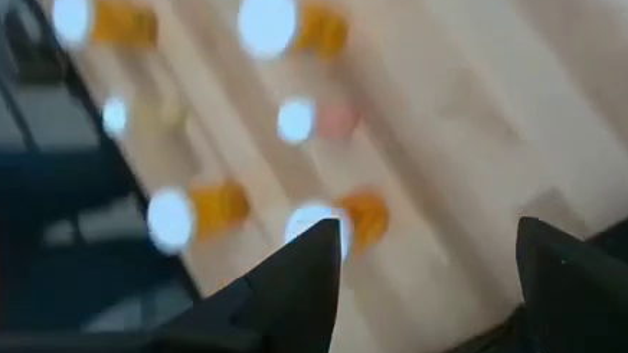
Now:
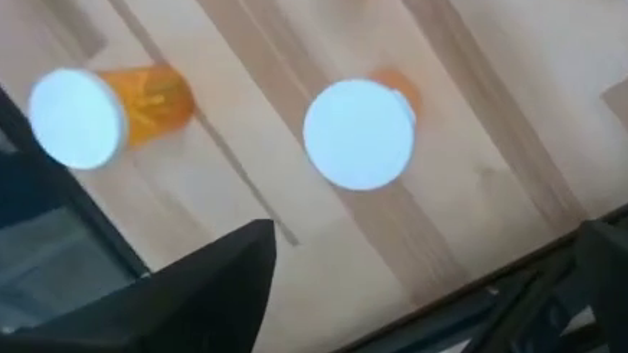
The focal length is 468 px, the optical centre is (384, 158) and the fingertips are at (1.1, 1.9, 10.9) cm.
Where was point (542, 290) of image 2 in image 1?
out of view
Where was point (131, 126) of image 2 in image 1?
[200, 221]
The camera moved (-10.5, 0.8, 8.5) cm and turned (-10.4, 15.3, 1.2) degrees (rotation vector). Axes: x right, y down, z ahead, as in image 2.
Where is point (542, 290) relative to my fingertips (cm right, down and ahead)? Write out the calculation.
Same point in image 1: out of view, so can't triangulate
Estimated depth ≈ 21.8 cm
Right of the camera = (x − centre x) × depth / focal length = (542 − 384) × 21.8 / 468 = 7.4 cm
Down from the camera = (y − centre y) × depth / focal length = (290 − 158) × 21.8 / 468 = 6.1 cm
From the fingertips = (right, down, depth) − fingertips = (7.4, 6.1, 21.8) − (1.1, 1.9, 10.9) = (6.3, 4.2, 10.9) cm
If I closed now, would that point be between the fingertips? no
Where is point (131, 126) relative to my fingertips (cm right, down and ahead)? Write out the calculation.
Same point in image 1: (200, 221)
Lens distortion: small
Without the rotation = (200, 221) rotated by (10.4, -15.3, -1.2) degrees = (38, 144)
Shift in x = 38 − 131 = -93 px
Pixels from centre = 38 − 384 = -346 px
Depth = (focal length × move right − pixels from centre × move ahead) / shift = (468 × (-10.5) − (-346) × 8.5) / (-93) = (-4914 − (-2941)) / (-93) = -1973 / (-93) = 21.2 cm
Right of the camera = (x − centre x) × depth / focal length = (131 − 384) × 21.2 / 468 = -11.5 cm
Down from the camera = (y − centre y) × depth / focal length = (126 − 158) × 21.2 / 468 = -1.4 cm
From the fingertips = (right, down, depth) − fingertips = (-11.5, -1.4, 21.2) − (1.1, 1.9, 10.9) = (-12.6, -3.3, 10.3) cm
If I closed now, would that point be between the fingertips? no
